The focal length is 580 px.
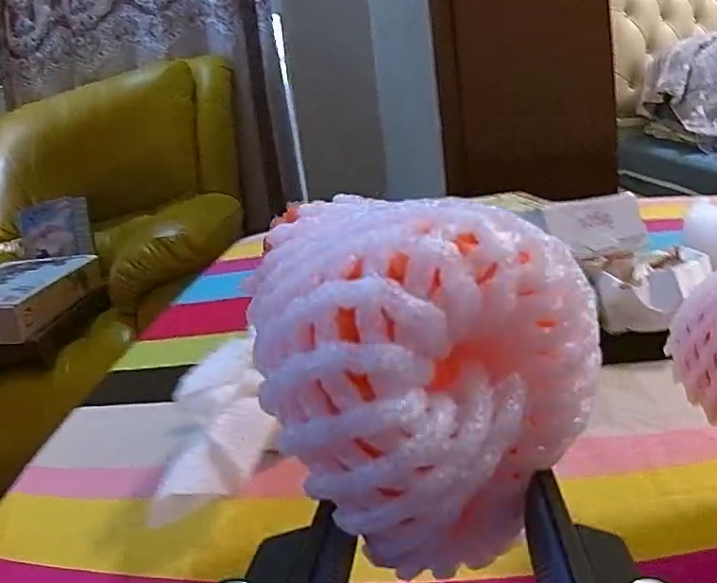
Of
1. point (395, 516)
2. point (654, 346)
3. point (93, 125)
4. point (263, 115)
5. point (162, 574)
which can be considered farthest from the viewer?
point (263, 115)

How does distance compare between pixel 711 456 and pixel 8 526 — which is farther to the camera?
pixel 8 526

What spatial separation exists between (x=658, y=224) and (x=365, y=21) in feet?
4.114

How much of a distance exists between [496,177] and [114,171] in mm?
1077

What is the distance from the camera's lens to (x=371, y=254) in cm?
8.6

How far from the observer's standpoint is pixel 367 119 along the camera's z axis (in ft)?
5.205

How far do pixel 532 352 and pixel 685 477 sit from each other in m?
0.148

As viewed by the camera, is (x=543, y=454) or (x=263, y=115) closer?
(x=543, y=454)

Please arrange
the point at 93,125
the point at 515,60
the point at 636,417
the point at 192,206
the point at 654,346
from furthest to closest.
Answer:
the point at 93,125, the point at 192,206, the point at 515,60, the point at 654,346, the point at 636,417

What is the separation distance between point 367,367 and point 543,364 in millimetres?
33

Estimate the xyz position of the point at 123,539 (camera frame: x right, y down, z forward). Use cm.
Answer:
(-10.2, 10.0, 21.5)

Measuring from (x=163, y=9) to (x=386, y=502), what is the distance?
1.925 m

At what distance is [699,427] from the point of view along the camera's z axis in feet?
0.699

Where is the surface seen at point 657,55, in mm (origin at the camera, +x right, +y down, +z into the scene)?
(1005, -857, 1726)

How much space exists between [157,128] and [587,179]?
112.0 cm

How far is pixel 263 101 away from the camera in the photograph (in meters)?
1.729

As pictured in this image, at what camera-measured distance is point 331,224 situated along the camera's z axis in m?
0.099

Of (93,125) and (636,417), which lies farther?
(93,125)

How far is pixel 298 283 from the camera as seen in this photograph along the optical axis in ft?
0.290

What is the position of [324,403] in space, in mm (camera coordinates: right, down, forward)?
(-5, 16, 82)

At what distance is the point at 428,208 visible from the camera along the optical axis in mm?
96

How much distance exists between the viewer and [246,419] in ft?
0.734

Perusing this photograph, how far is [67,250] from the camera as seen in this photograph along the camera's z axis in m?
1.295
